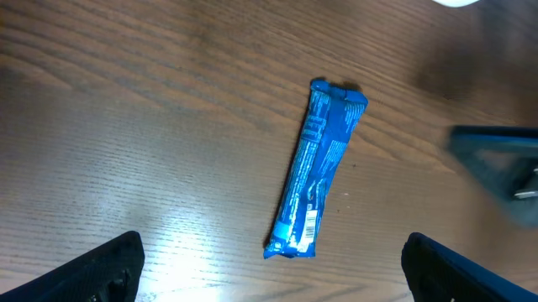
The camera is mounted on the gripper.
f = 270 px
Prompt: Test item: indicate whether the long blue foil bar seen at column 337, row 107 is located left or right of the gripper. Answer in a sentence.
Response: Relative to the gripper, the long blue foil bar seen at column 337, row 107 is on the right.

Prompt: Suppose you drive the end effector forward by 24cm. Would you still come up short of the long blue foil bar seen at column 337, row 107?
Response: No

